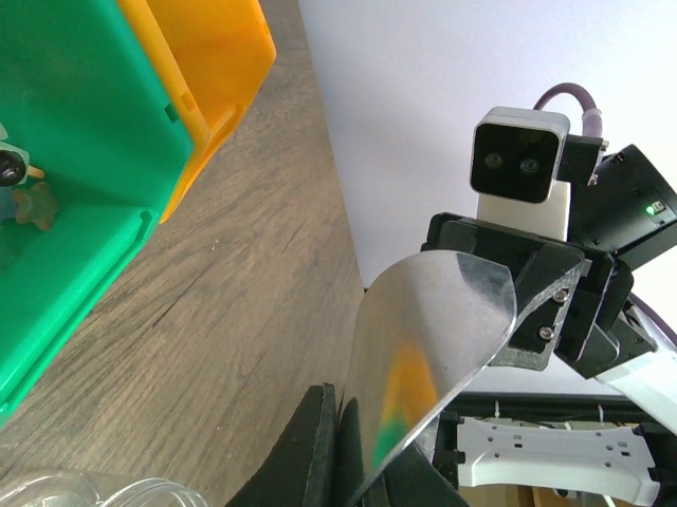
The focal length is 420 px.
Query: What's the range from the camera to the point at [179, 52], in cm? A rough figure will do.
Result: ~25 cm.
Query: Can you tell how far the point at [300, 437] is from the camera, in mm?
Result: ~66 mm.
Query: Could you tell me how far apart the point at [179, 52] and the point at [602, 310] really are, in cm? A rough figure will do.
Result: ~33 cm.
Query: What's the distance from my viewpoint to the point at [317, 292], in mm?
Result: ~511 mm.
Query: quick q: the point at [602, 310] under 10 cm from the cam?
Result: No.
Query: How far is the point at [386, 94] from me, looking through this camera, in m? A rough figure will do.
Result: ~0.61 m.
